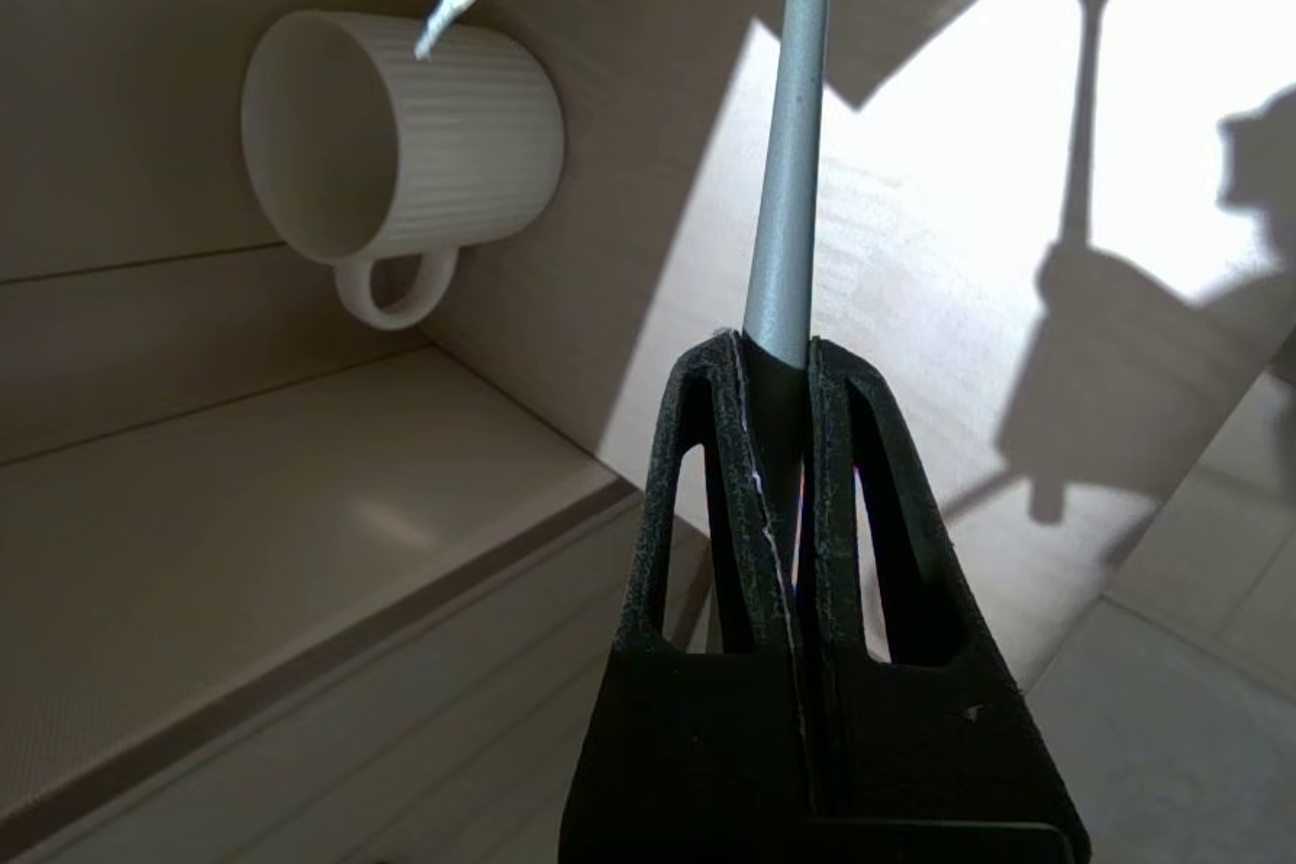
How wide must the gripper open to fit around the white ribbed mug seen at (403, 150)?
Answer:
About 116 mm across.
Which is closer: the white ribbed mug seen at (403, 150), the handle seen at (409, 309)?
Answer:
It's the white ribbed mug.
